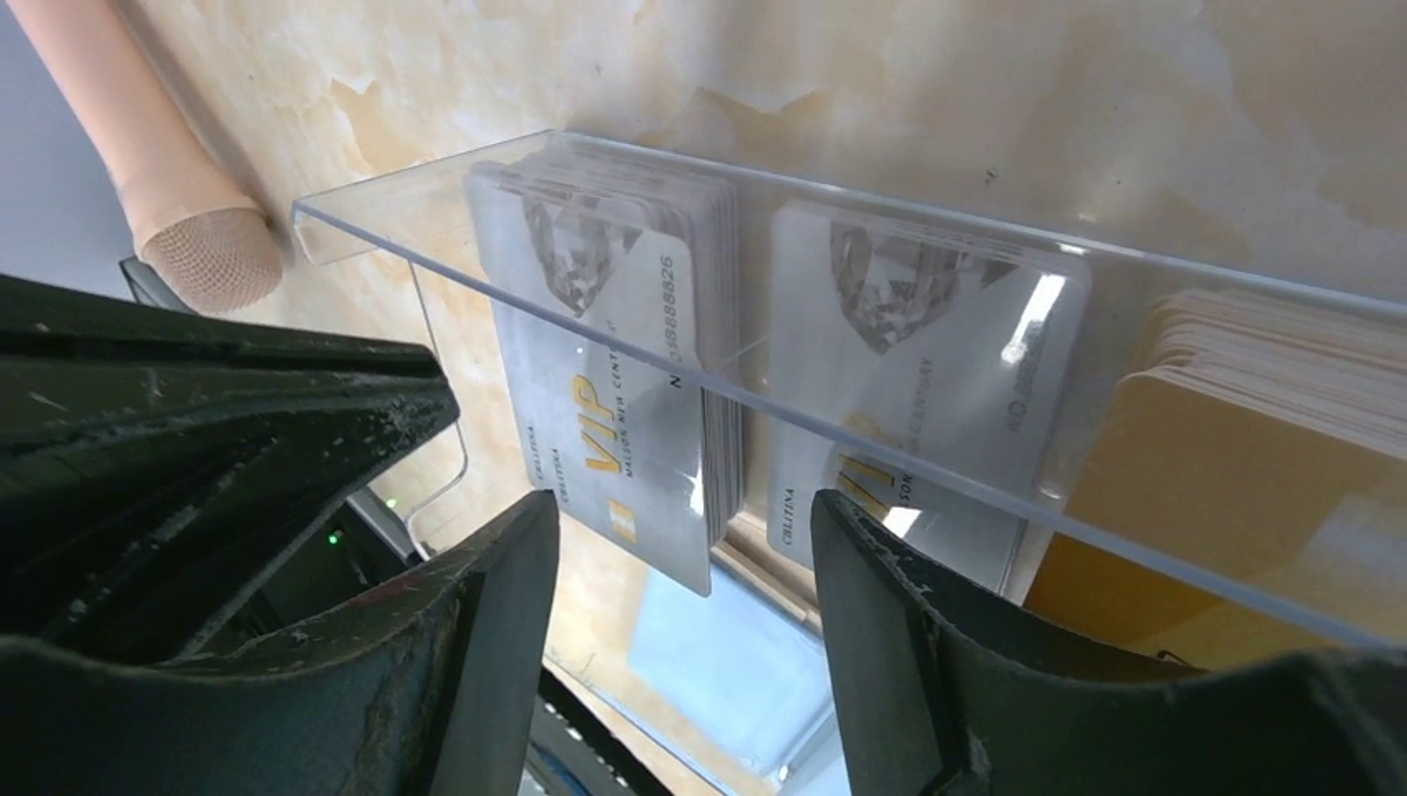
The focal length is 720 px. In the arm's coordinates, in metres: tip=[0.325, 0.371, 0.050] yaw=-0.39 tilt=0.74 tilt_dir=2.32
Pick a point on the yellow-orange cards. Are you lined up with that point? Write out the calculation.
Yellow-orange cards: at (1236, 448)
Going straight down, the gripper lands at: (693, 494)
Gap right in the picture ≈ 0.080 m
Gap up in the picture ≈ 0.056 m
Picture right, in the arm's axes = (cos(yaw), sin(yaw)) = (cos(-0.39), sin(-0.39)) = (0.925, -0.380)
Picture up, in the arm's axes = (-sin(yaw), cos(yaw)) = (0.380, 0.925)
Move = gap right × picture right + gap up × picture up = 0.080 × (0.925, -0.380) + 0.056 × (0.380, 0.925) = (0.095, 0.021) m
Goal = tip + move = (0.325, 0.371) + (0.095, 0.021) = (0.420, 0.392) m
Length of the move = √(0.095² + 0.021²) = 0.097 m
Lined up (within 0.02 m)? 0.097 ≥ 0.02, so no
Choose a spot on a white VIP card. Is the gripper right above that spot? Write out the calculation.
White VIP card: at (608, 413)
Going straight down, the gripper lands at: (693, 494)
Gap right in the picture ≈ -0.023 m
Gap up in the picture ≈ 0.011 m
Picture right, in the arm's axes = (cos(yaw), sin(yaw)) = (cos(-0.39), sin(-0.39)) = (0.925, -0.380)
Picture up, in the arm's axes = (-sin(yaw), cos(yaw)) = (0.380, 0.925)
Move = gap right × picture right + gap up × picture up = -0.023 × (0.925, -0.380) + 0.011 × (0.380, 0.925) = (-0.017, 0.019) m
Goal = tip + move = (0.325, 0.371) + (-0.017, 0.019) = (0.308, 0.390) m
Length of the move = √((-0.017)² + 0.019²) = 0.025 m
Lined up (within 0.02 m)? 0.025 ≥ 0.02, so no
